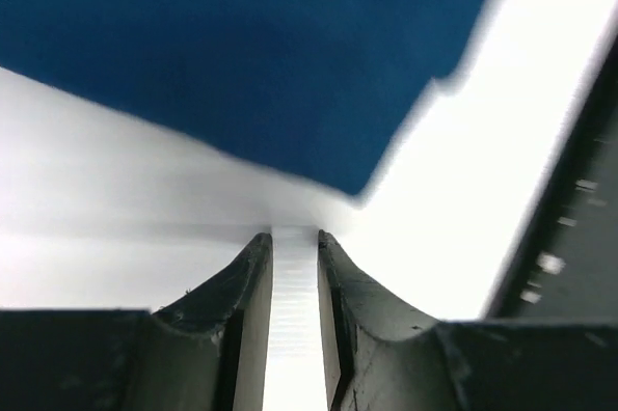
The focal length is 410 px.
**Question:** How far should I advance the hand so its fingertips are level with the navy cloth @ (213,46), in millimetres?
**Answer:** The navy cloth @ (213,46) is 22 mm ahead.

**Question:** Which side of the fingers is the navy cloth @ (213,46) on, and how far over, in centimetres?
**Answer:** 2.3 cm left, more or less.

